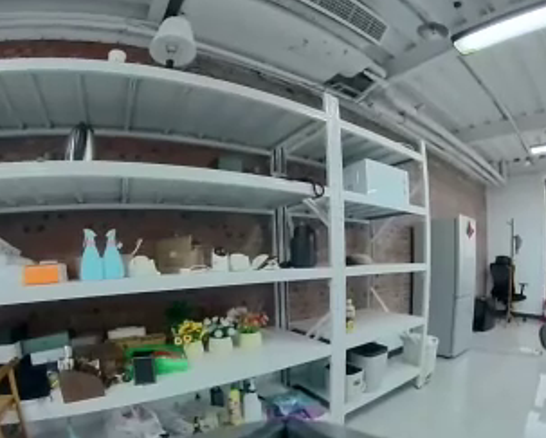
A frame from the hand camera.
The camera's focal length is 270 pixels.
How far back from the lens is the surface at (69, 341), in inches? 38.4in.
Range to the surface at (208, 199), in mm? 1467mm.
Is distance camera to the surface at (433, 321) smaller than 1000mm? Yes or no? No.
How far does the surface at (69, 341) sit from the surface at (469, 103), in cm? 405.7cm.
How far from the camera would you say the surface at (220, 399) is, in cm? 127.2cm.
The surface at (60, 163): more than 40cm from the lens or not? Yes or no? Yes.
